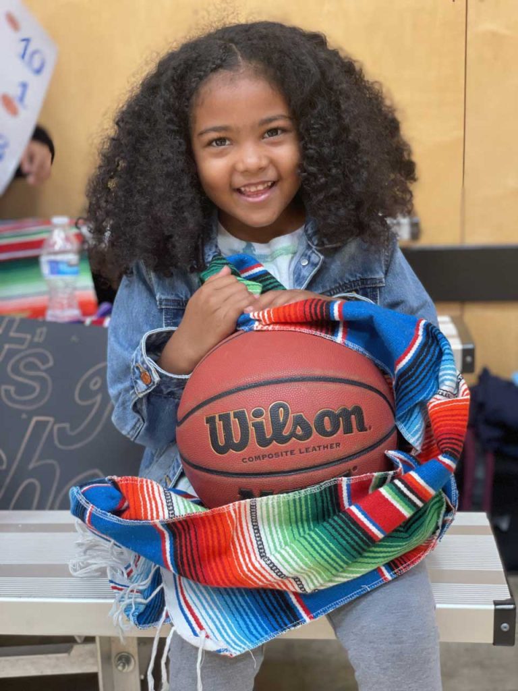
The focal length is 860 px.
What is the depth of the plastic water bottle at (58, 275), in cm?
277.0
